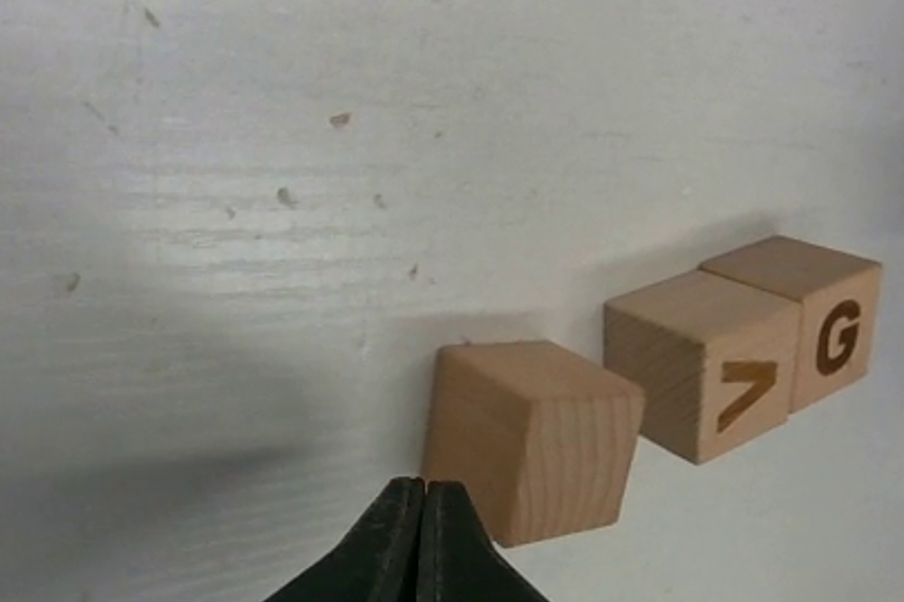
(1) Measured against the pale tan wooden block at [533, 428], does the darker tan wooden block at [833, 283] sit left or right in the frame?
A. right
B. left
Solution: A.
(2) In terms of width, is the pale tan wooden block at [533, 428] larger than 0.9 in?
A. Yes
B. No
Solution: A.
(3) Image-space vertical direction needed to move the darker tan wooden block at [833, 283] onto the pale tan wooden block at [533, 428]: up or down?
A. down
B. up
Solution: A.
